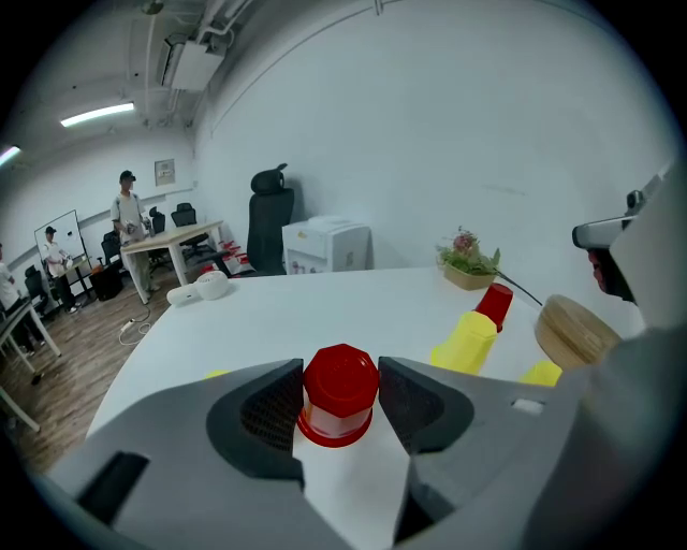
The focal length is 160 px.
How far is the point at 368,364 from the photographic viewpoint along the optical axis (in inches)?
3.84

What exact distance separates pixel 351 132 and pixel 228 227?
211.8 cm

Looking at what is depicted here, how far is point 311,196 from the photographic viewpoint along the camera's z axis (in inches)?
36.14

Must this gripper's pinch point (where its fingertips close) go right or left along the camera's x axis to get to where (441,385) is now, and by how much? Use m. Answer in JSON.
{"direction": "right", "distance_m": 0.031}

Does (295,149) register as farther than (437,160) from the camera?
Yes

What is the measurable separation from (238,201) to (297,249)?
1480mm

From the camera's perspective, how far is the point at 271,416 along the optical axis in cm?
5.7

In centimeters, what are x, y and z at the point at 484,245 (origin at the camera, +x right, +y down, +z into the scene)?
(54.5, -11.8, 49.6)

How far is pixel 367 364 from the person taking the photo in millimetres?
97

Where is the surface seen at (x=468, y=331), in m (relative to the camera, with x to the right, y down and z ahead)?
(0.142, 0.062, 0.150)

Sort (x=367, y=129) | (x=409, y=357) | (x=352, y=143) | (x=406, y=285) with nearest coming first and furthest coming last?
(x=409, y=357), (x=406, y=285), (x=367, y=129), (x=352, y=143)

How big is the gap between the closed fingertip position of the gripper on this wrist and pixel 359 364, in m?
0.013

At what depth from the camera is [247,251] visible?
112.4 cm

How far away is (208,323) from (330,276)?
0.295 metres

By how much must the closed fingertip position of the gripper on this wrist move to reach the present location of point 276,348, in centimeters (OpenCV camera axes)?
(-10.3, 5.2, 10.6)

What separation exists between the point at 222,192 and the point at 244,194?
0.779 metres

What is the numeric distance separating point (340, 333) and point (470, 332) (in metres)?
0.180

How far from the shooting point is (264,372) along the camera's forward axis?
0.220ft

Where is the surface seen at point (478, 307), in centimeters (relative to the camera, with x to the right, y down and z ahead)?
(27.0, 6.2, 26.3)

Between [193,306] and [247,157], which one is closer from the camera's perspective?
[193,306]

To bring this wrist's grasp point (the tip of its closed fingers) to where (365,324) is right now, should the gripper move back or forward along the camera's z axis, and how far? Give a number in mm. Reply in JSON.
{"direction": "forward", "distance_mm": 159}

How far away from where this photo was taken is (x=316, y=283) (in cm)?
39.6

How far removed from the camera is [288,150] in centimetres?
90.3

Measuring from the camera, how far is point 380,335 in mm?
247

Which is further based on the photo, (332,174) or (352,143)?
(332,174)

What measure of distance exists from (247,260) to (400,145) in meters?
1.307

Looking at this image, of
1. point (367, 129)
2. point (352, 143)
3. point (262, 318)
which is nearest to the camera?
point (262, 318)
